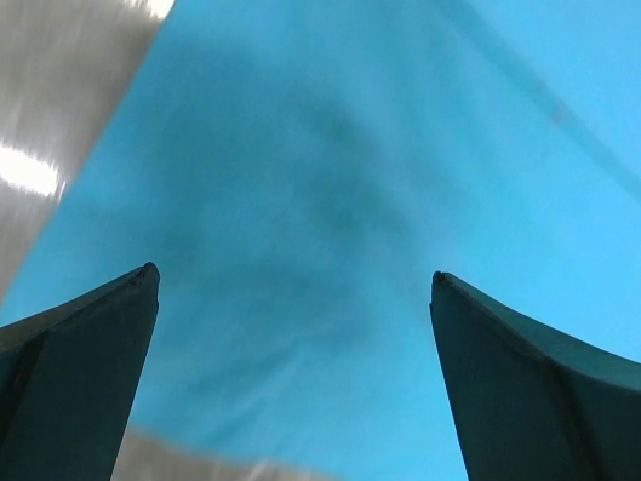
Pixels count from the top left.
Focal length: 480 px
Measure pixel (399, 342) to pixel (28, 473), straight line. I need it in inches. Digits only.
7.9

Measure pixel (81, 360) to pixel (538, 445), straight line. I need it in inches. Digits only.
3.6

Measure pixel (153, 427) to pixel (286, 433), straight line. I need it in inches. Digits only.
2.7

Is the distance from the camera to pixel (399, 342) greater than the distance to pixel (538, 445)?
Yes

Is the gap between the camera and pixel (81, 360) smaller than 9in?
Yes

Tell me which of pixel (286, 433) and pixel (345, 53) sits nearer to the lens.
pixel (345, 53)

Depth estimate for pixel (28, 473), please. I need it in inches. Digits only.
3.3

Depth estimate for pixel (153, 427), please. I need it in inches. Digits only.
9.1

